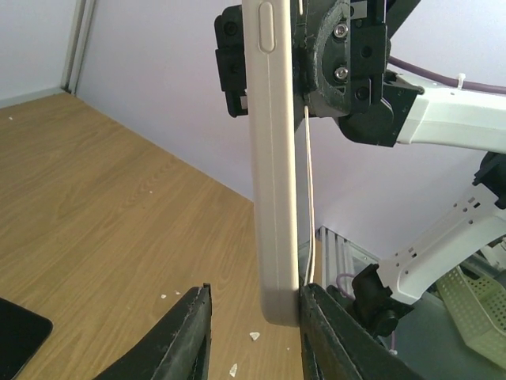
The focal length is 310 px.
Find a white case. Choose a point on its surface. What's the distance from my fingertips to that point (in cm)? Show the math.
Where the fingertips would meet: at (254, 304), depth ≈ 9.5 cm
White case: at (266, 19), depth ≈ 7.9 cm
Forward = object depth − fingertip depth = 7.9 − 9.5 = -1.6 cm
Right of the fingertips ≈ 0.3 cm
Down from the fingertips ≈ -7.9 cm
Total distance = √(forward² + right² + down²) = √((-1.6)² + 0.3² + (-7.9)²) = 8.1 cm
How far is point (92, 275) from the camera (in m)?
0.413
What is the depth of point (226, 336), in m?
0.443
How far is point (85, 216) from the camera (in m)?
0.478
